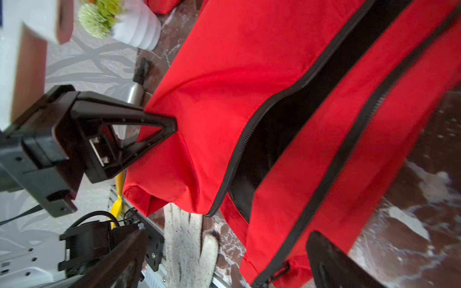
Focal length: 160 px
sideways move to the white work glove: left: 56 millimeters
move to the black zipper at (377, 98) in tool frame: right: 89 millimeters / up: 68 millimeters / forward: 32 millimeters
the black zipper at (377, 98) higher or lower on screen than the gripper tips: higher
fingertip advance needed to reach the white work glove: 104 millimeters
